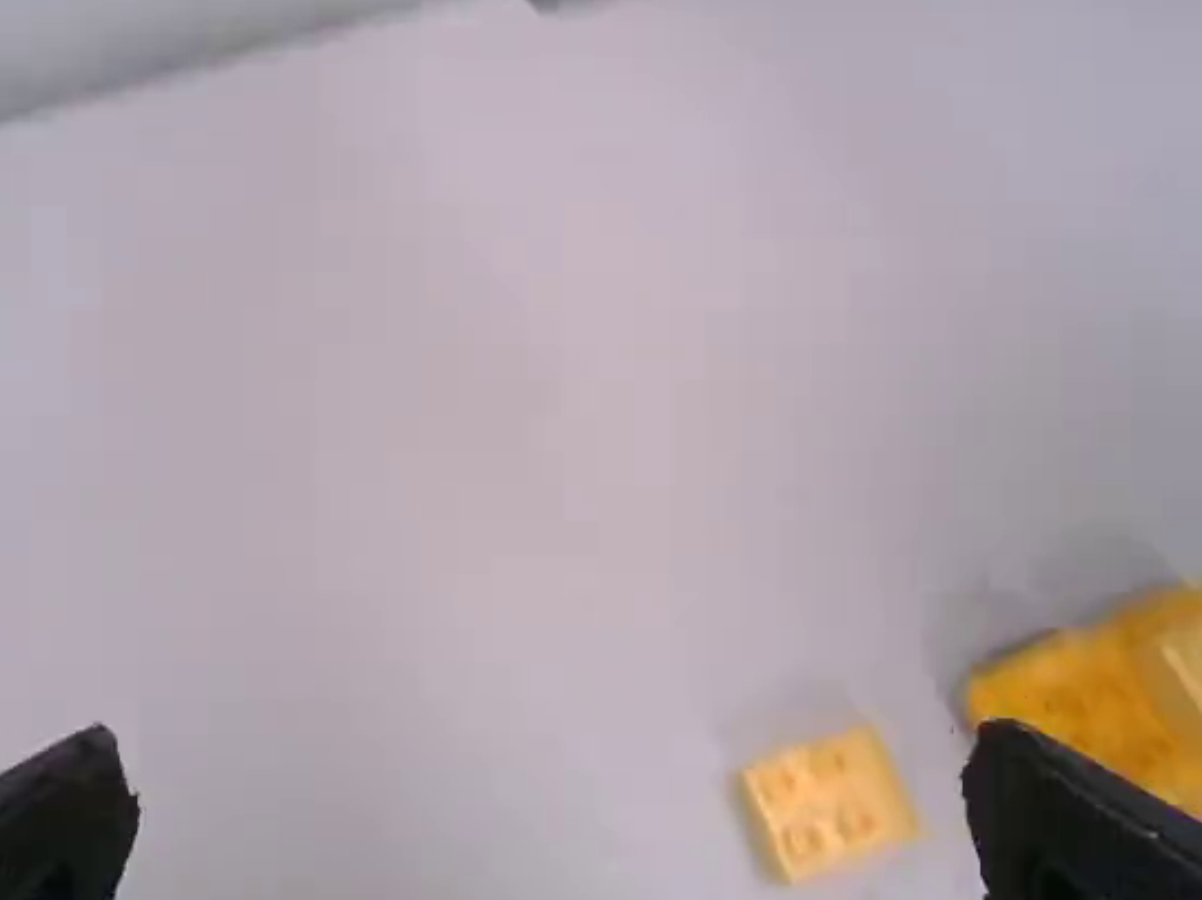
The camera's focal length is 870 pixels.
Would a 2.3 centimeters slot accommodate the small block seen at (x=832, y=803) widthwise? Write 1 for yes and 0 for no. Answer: 0
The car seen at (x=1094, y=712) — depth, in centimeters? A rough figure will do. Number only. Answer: 25
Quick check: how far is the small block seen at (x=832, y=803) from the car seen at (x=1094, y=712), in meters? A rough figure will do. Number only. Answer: 0.08
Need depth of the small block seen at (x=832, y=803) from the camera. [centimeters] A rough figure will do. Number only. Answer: 24
